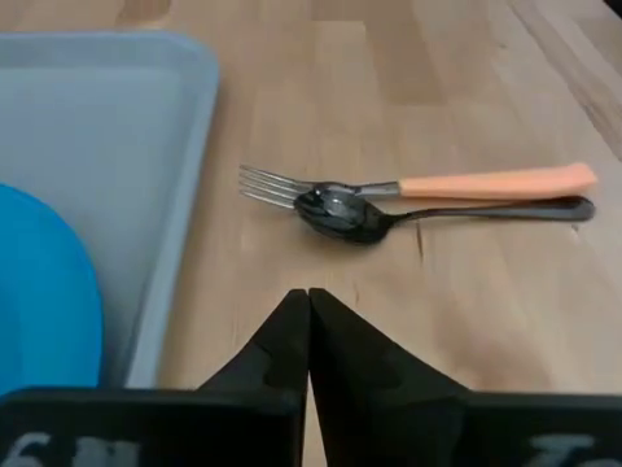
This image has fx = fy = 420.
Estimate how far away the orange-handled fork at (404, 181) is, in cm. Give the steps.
Physical size: about 22.3 cm
Endpoints: (240, 182), (596, 181)
Apparent size = sqrt((596 - 240)^2 + (182 - 181)^2) = 356 px
Depth = focal length * physical size / apparent size = 420 * 22.3 / 356 = 26.3 cm
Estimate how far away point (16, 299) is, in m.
0.209
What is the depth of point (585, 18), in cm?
43.4
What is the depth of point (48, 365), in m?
0.186
